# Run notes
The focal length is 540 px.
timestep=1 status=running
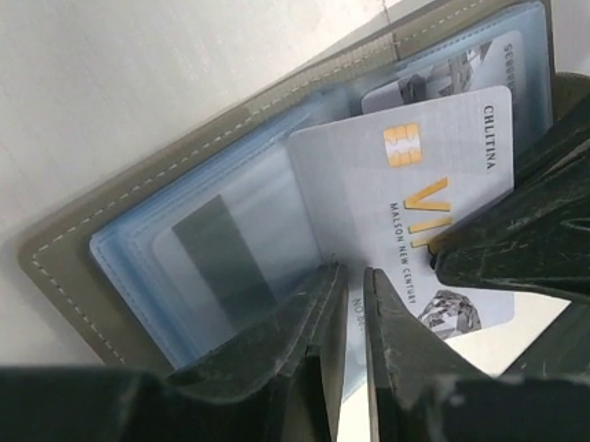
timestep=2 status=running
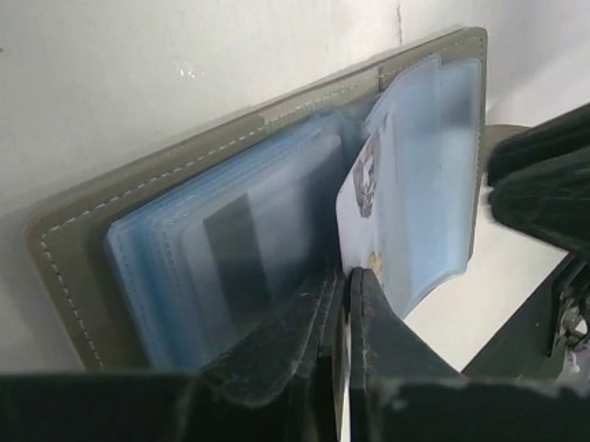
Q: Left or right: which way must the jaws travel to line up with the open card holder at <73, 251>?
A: left
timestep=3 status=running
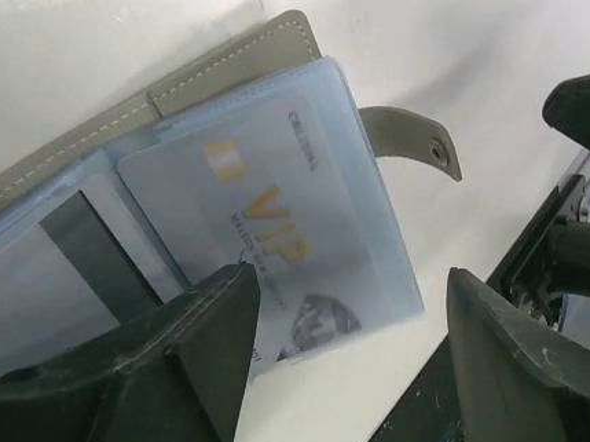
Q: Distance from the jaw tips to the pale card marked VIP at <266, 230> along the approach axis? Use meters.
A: 0.016 meters
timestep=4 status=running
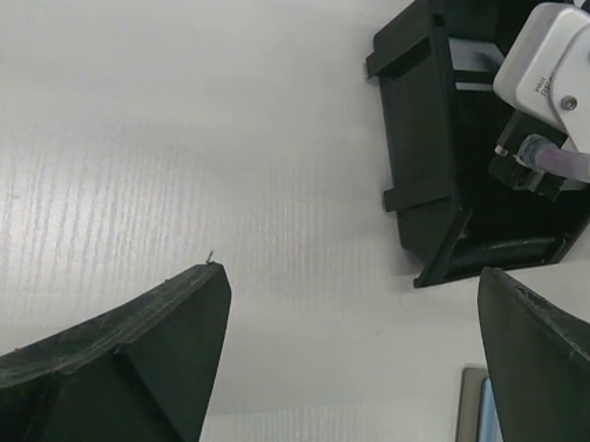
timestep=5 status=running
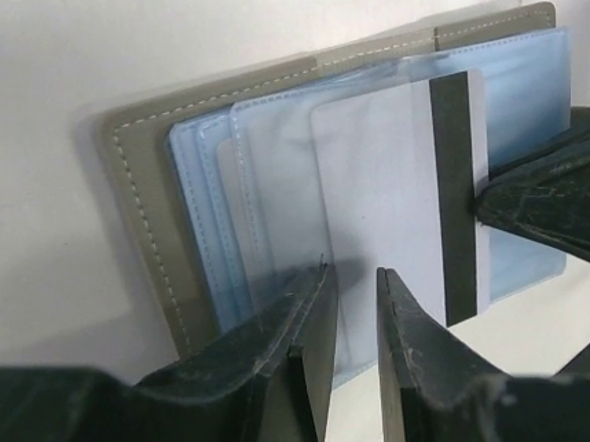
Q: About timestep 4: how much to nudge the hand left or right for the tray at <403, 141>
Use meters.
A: right 0.025 meters
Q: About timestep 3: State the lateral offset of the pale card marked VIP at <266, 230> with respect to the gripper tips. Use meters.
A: left 0.026 meters
